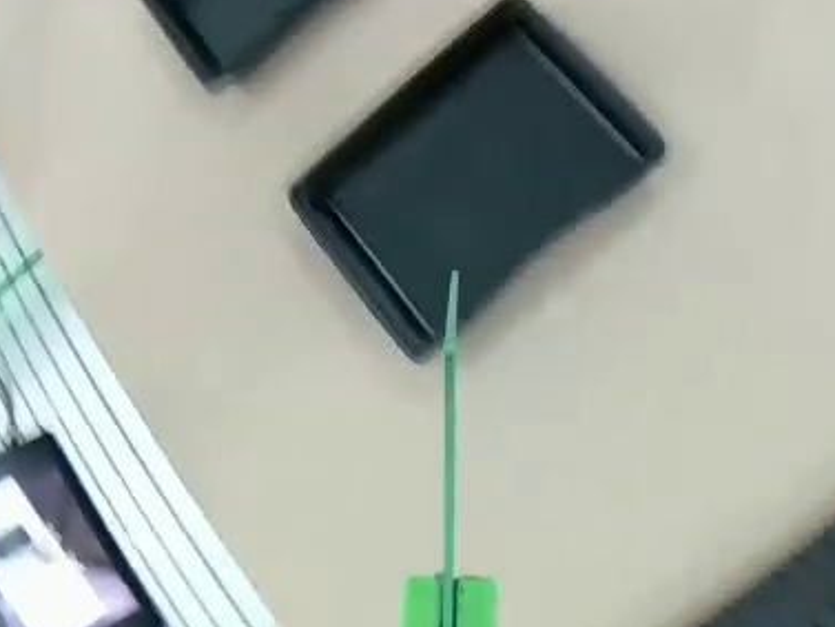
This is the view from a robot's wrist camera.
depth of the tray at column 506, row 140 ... 18.1 in.
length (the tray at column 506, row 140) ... 7.5 in.
